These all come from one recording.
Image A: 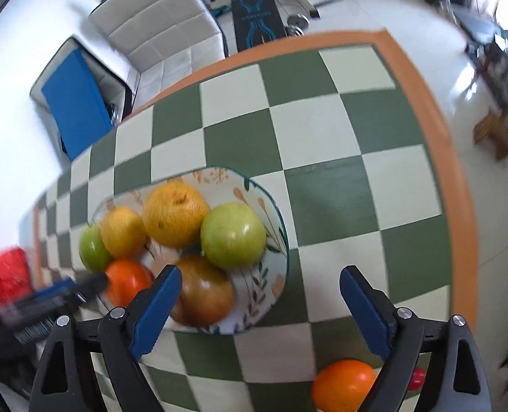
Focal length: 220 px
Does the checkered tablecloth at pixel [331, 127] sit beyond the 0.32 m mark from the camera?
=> No.
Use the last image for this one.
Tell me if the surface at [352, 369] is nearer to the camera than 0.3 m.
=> Yes.
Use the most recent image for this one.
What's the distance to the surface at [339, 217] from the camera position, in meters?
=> About 0.21 m.
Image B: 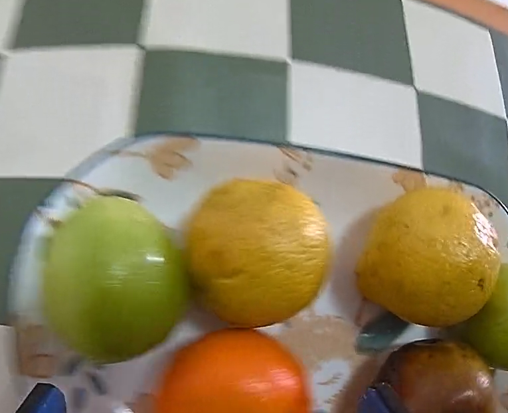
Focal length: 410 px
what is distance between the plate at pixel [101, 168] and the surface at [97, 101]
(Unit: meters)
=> About 0.05 m.
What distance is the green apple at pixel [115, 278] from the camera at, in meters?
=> About 0.13 m.
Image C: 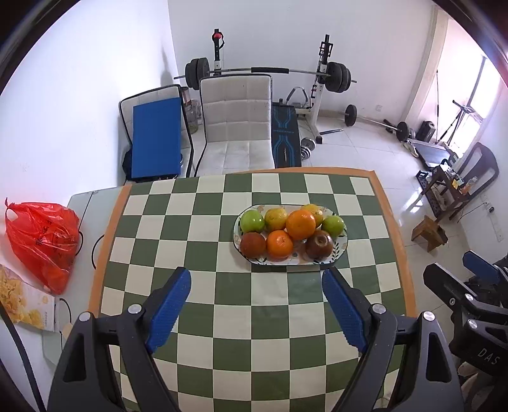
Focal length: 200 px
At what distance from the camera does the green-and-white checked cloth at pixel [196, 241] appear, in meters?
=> About 0.46 m.
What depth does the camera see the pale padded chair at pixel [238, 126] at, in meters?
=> About 1.05 m.
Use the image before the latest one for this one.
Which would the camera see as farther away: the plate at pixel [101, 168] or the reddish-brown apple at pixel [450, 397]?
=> The plate.
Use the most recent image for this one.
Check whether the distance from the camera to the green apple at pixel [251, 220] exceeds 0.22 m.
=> Yes.
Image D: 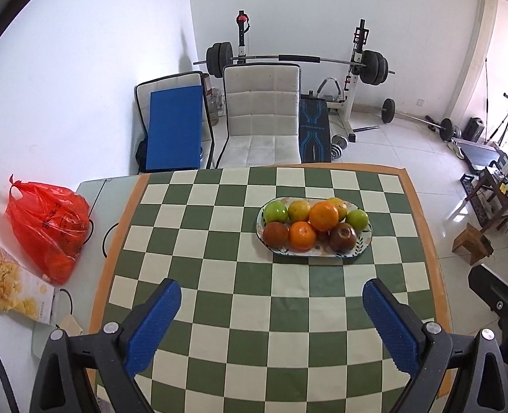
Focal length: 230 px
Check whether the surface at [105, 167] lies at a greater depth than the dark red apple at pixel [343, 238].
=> Yes.
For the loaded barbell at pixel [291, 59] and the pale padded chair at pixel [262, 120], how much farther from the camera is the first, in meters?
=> About 0.42 m.
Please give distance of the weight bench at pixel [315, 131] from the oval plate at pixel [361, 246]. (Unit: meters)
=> About 1.42 m.
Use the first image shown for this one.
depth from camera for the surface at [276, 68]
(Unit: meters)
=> About 0.25 m.
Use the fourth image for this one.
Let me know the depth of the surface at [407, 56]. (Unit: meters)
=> About 1.59 m.
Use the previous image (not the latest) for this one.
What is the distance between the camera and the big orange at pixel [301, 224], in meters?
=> About 0.39 m.
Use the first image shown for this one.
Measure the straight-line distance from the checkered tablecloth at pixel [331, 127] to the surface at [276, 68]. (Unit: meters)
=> About 0.12 m.
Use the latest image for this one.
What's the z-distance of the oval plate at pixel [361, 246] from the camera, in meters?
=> About 0.46 m.
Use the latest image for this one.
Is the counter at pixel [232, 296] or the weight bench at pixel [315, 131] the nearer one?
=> The counter.
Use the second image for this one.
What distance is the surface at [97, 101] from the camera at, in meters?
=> About 0.19 m.
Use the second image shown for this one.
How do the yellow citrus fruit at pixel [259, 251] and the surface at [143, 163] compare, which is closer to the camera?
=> The yellow citrus fruit at pixel [259, 251].
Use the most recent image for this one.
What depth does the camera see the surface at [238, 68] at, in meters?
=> About 0.96 m.
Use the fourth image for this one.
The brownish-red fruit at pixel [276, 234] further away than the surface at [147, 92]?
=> No.
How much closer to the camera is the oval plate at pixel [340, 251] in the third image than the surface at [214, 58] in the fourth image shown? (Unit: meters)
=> 1.06 m.
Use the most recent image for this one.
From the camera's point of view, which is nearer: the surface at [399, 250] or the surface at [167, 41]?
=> The surface at [399, 250].
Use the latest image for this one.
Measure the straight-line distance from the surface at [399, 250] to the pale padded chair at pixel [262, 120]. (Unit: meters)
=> About 0.96 m.
